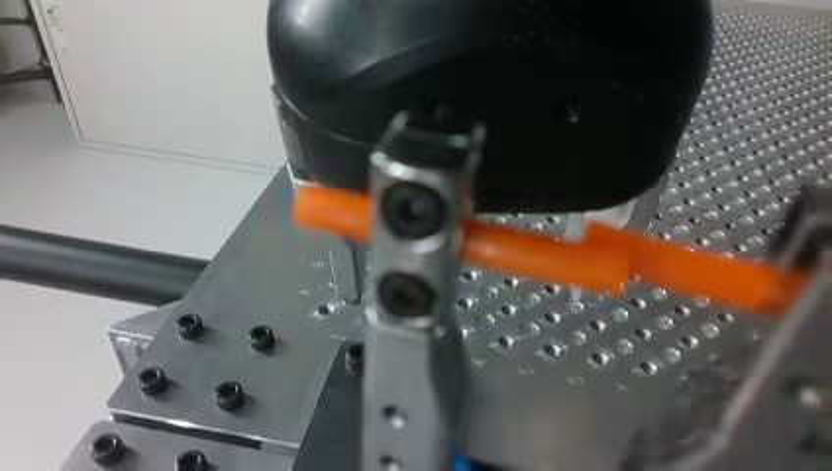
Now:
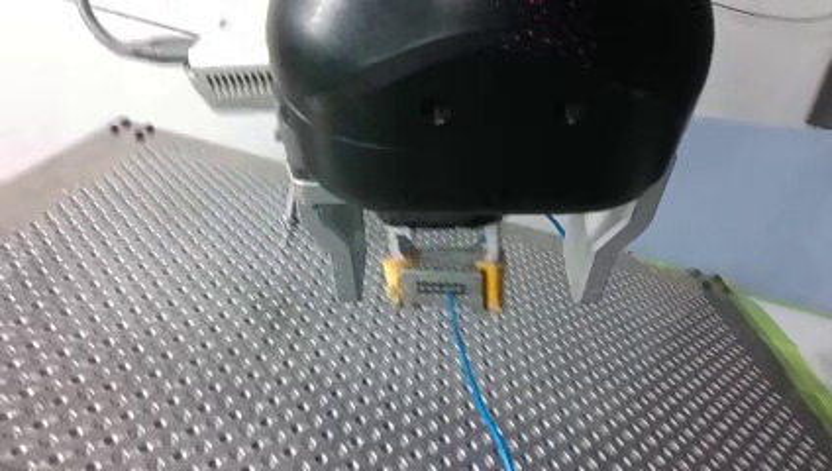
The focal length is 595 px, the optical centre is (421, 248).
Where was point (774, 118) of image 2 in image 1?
out of view
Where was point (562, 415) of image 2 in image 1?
out of view
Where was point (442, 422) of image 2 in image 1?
out of view
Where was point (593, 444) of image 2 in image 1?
out of view
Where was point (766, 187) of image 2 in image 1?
out of view
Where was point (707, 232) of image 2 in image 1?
out of view
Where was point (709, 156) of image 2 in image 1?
out of view
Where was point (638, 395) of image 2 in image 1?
out of view
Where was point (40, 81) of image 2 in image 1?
out of view
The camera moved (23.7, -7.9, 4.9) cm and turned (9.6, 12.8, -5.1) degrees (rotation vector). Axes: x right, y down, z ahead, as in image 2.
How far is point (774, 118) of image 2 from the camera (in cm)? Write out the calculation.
Same point in image 1: out of view, so can't triangulate
Depth by eye ≈ 104.4 cm
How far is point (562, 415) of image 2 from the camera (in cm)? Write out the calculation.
Same point in image 1: out of view, so can't triangulate
Depth by eye ≈ 47.7 cm
